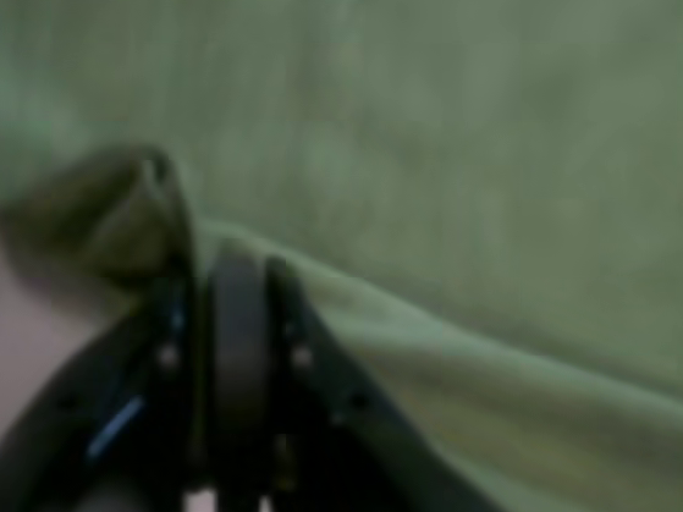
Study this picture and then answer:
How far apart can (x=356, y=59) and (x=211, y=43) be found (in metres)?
0.040

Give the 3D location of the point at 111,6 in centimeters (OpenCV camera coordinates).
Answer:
(-5.5, -5.9, 15.8)

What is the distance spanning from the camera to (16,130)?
5.63 inches

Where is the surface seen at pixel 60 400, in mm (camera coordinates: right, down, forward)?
(-35, 18, 78)

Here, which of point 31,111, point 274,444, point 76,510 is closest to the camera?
point 76,510

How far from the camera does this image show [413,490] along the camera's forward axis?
0.069m

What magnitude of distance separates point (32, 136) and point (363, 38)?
92 mm

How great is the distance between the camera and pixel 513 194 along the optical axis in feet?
0.652

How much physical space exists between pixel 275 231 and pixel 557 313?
0.083 metres

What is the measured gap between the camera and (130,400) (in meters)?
0.080

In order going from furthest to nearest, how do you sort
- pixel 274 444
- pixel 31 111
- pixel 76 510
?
1. pixel 31 111
2. pixel 274 444
3. pixel 76 510

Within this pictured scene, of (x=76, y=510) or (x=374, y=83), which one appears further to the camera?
(x=374, y=83)

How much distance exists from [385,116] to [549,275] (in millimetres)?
63

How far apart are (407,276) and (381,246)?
10 mm

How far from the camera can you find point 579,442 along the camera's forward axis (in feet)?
0.607

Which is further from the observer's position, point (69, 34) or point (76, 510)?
point (69, 34)

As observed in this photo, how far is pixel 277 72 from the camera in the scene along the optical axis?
178 millimetres

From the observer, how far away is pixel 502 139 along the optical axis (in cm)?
20.3

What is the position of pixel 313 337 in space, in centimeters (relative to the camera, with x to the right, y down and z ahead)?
(-0.4, 1.2, 9.7)

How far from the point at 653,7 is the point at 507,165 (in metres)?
0.080

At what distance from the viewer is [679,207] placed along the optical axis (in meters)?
0.223

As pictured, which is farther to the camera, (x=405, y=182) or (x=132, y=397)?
(x=405, y=182)

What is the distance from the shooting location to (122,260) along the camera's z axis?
14.2 centimetres
